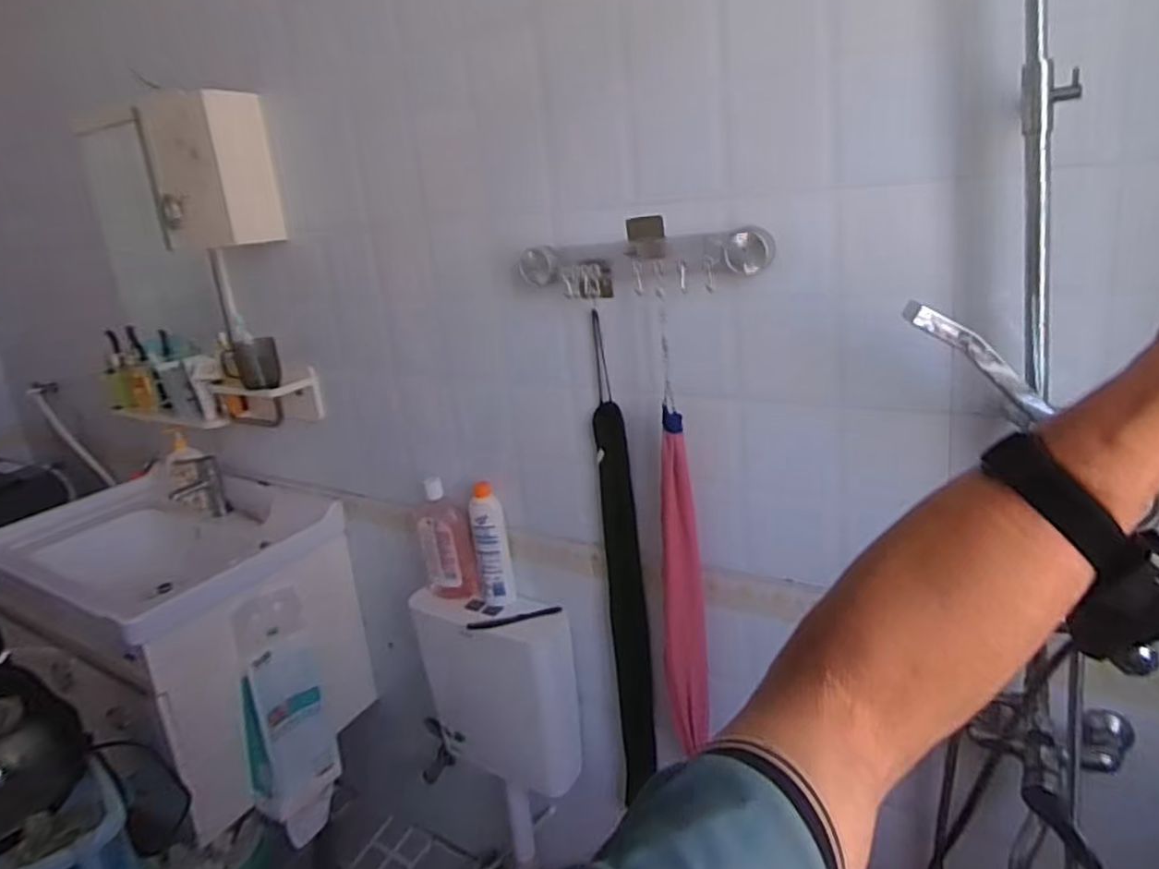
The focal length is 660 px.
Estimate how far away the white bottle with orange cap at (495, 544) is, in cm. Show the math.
Edges: (481, 481), (500, 607)
Actual size ≈ 24.8 cm
Apparent size = √((500 − 481)² + (607 − 481)²) = 127 px
Depth = focal length × actual size ÷ apparent size = 660 × 24.8 ÷ 127 = 128.9 cm
